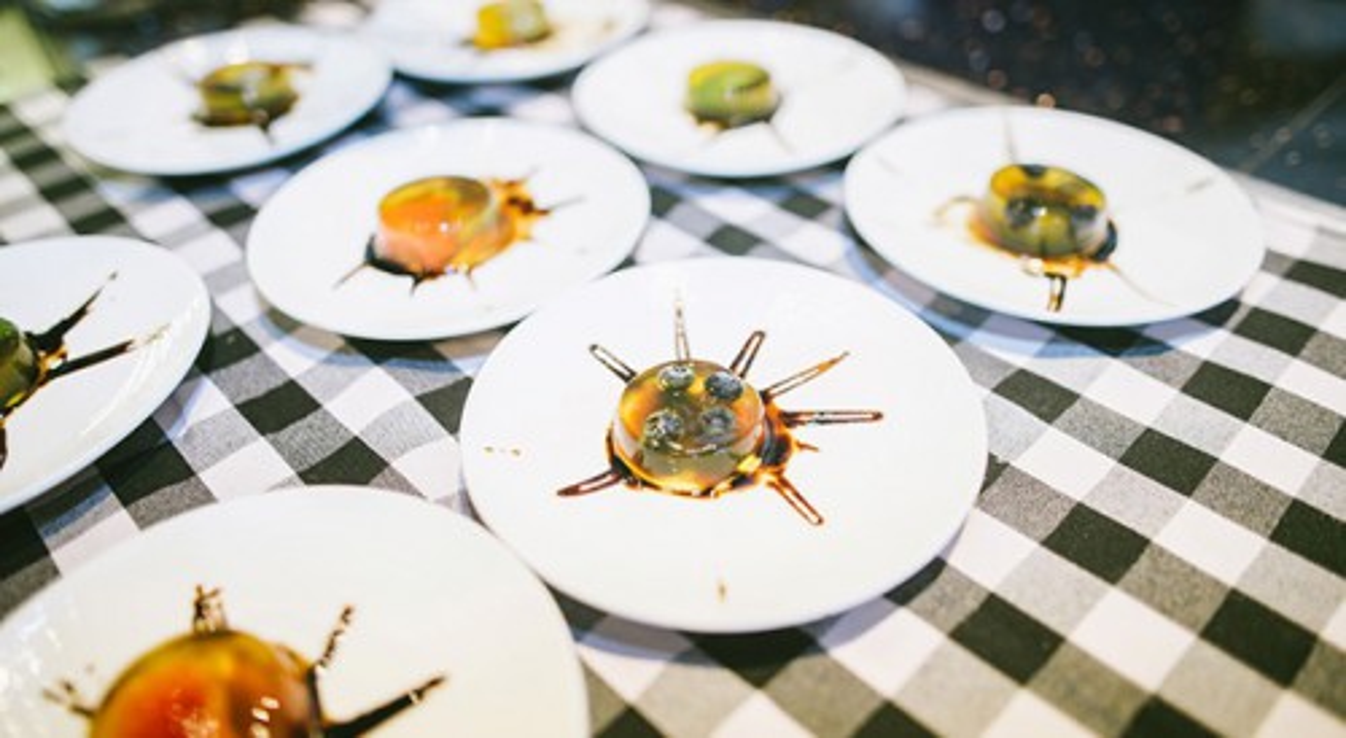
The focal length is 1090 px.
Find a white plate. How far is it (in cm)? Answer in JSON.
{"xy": [741, 529], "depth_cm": 41.3}
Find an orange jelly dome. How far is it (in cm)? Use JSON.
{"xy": [687, 426], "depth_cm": 42.7}
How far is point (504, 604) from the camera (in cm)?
38.3
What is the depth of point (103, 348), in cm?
50.3
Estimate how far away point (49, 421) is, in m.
0.466
